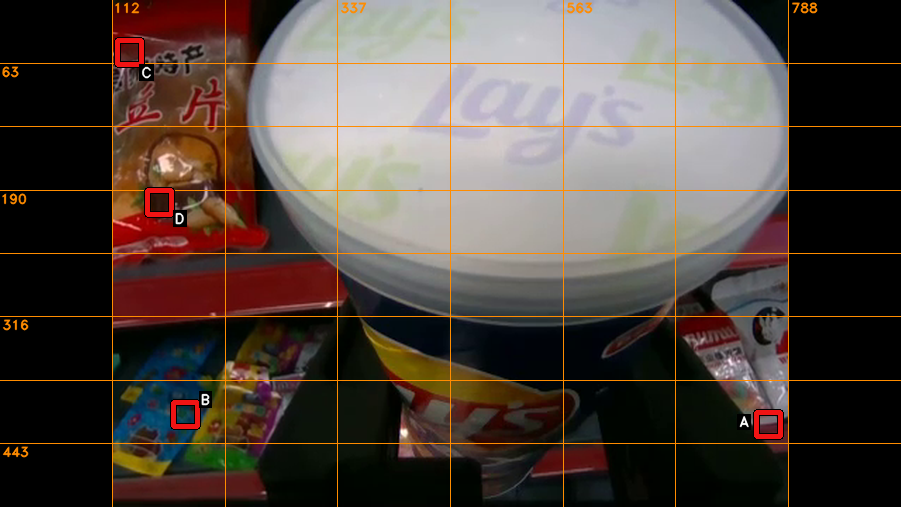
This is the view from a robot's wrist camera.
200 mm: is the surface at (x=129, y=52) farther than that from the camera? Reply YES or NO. YES
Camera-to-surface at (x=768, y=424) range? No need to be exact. 623 mm
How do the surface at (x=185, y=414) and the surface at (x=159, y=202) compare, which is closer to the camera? the surface at (x=159, y=202)
